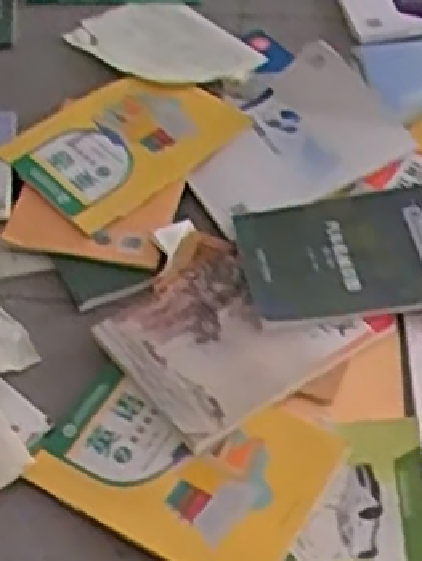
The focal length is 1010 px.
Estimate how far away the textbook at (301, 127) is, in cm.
132.0
